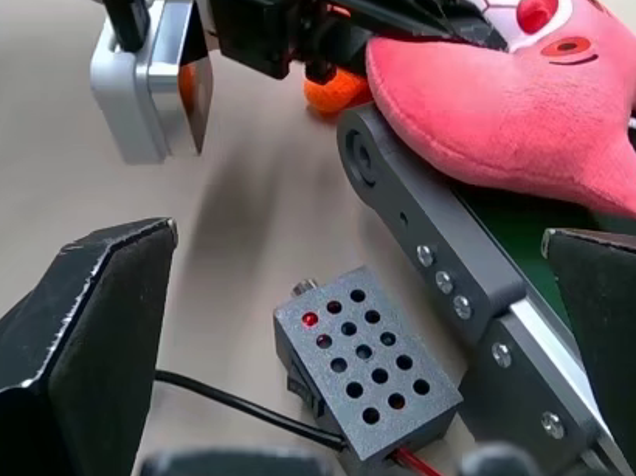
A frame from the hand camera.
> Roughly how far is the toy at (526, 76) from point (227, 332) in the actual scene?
14.2 centimetres.
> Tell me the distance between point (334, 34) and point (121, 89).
8.9 centimetres.
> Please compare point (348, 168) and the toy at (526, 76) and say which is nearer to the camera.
The toy at (526, 76).
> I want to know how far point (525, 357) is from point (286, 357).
8.5 centimetres.
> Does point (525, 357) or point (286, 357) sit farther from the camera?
Point (286, 357).
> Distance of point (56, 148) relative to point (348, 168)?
15.0 centimetres.
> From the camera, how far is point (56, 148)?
29.5 centimetres.
